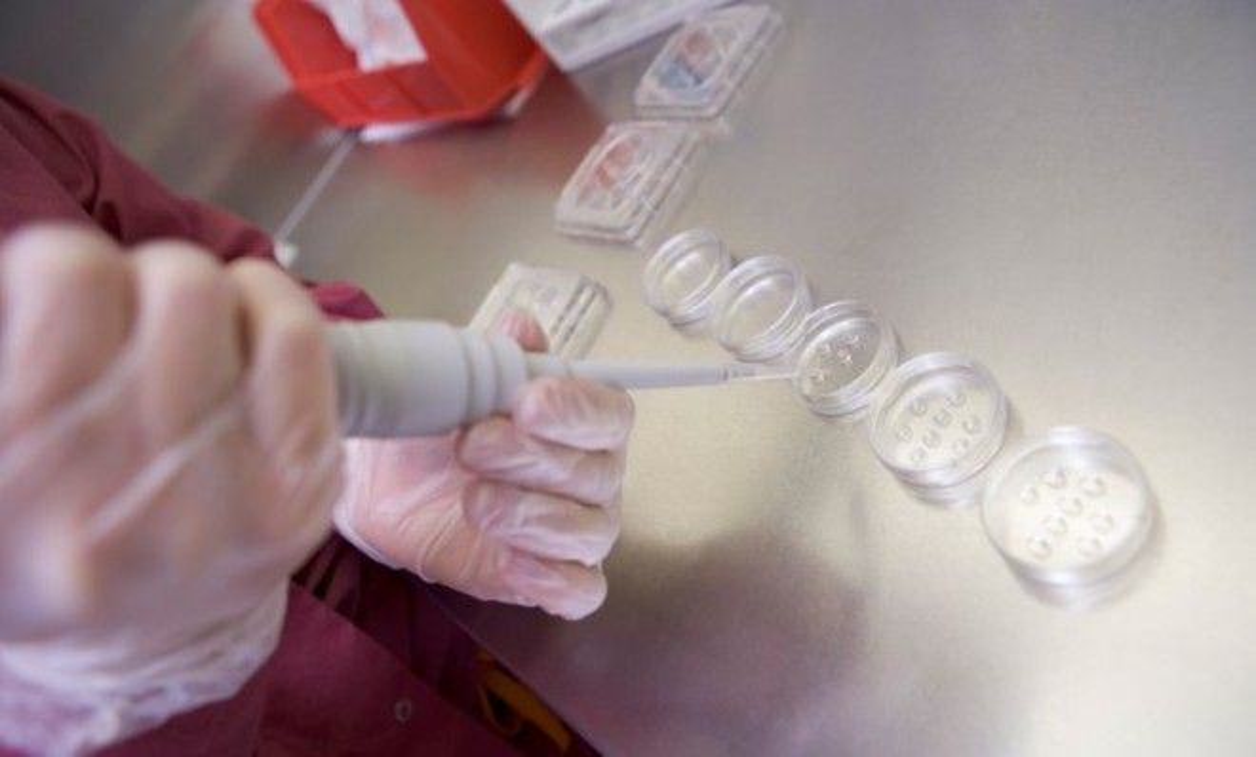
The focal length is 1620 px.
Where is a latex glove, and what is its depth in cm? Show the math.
Position in the image: (503, 497)
Opposite edges: (343, 531), (621, 466)
Size in the image = √((621 − 343)² + (531 − 466)²) = 285 px
Actual size ≈ 10.1 cm
Distance = focal length × actual size / size in the image = 1620 × 10.1 / 285 = 57.4 cm
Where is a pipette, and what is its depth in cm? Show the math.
Position in the image: (471, 375)
Opposite edges: (337, 379), (790, 371)
Size in the image = √((790 − 337)² + (379 − 371)²) = 453 px
Actual size ≈ 12.5 cm
Distance = focal length × actual size / size in the image = 1620 × 12.5 / 453 = 44.7 cm
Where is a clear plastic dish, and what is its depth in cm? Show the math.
Position in the image: (1068, 506)
Opposite edges: (982, 510), (1152, 503)
Size in the image = √((1152 − 982)² + (510 − 503)²) = 170 px
Actual size ≈ 5.5 cm
Distance = focal length × actual size / size in the image = 1620 × 5.5 / 170 = 52.4 cm
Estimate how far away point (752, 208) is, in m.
0.67
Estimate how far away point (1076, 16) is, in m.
0.62
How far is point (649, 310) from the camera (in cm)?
67.5
